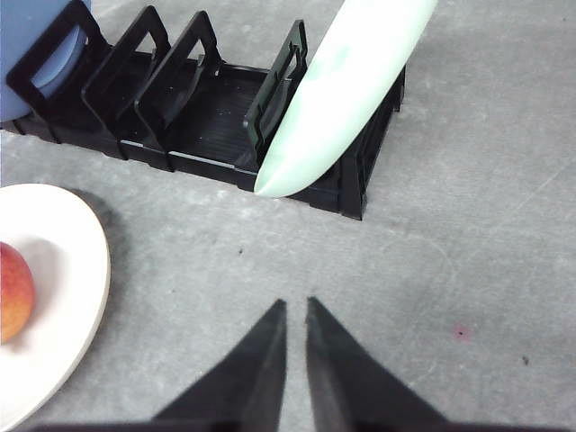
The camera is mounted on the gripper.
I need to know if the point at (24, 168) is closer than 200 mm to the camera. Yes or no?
No
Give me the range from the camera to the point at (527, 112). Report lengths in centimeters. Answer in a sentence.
The point at (527, 112) lies at roughly 31.9 cm from the camera.
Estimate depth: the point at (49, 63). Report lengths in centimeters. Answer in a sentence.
The distance from the camera to the point at (49, 63) is 37.7 cm.
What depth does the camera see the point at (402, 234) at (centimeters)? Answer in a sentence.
From where the picture was taken, the point at (402, 234) is about 29.0 cm away.
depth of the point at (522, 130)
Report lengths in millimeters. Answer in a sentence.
From the viewpoint of this photo, the point at (522, 130) is 313 mm away.
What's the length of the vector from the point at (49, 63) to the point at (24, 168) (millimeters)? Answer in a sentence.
Between the point at (49, 63) and the point at (24, 168), the distance is 101 mm.
